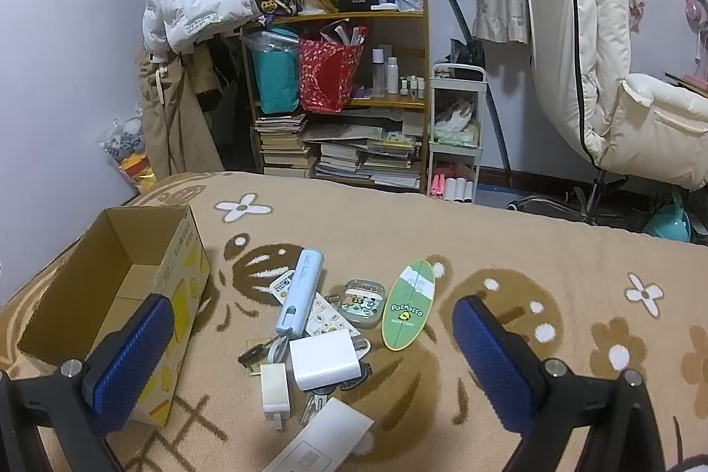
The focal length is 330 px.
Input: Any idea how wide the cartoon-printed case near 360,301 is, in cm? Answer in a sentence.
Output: A gripper closing on the cartoon-printed case near 360,301 needs an opening of about 5.3 cm.
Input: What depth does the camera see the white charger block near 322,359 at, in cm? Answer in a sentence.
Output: In camera coordinates, the white charger block near 322,359 has a depth of 28.8 cm.
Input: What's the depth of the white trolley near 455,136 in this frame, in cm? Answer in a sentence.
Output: The z-distance from the camera to the white trolley near 455,136 is 106.1 cm.
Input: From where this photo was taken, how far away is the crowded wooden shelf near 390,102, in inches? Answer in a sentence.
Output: The crowded wooden shelf near 390,102 has a depth from the camera of 44.0 in.
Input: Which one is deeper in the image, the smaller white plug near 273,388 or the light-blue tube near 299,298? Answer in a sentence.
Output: For the light-blue tube near 299,298 versus the smaller white plug near 273,388, the deeper object is the light-blue tube.
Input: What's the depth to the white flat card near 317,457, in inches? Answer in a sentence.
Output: The depth of the white flat card near 317,457 is 8.8 in.
